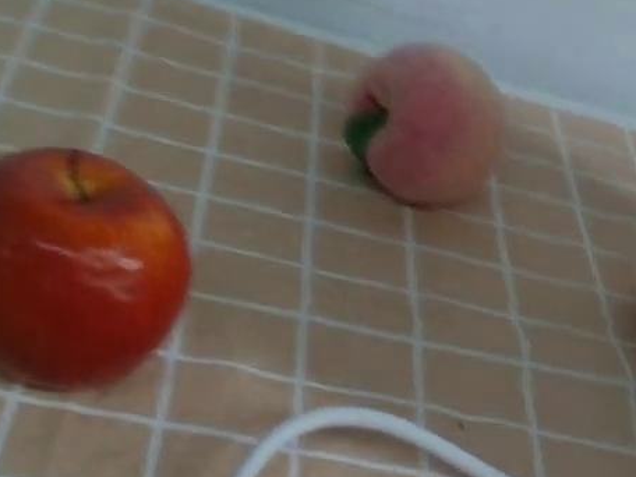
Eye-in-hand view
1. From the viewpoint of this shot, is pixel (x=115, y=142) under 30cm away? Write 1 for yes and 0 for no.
0
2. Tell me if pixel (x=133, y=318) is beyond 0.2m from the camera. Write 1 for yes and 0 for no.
1
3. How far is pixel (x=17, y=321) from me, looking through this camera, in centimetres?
It's 40.2cm away.
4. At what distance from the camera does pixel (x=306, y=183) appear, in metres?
I'd estimate 0.585m.
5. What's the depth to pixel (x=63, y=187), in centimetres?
40.8cm, roughly.
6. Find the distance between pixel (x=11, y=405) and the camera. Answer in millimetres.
Depth: 422mm.
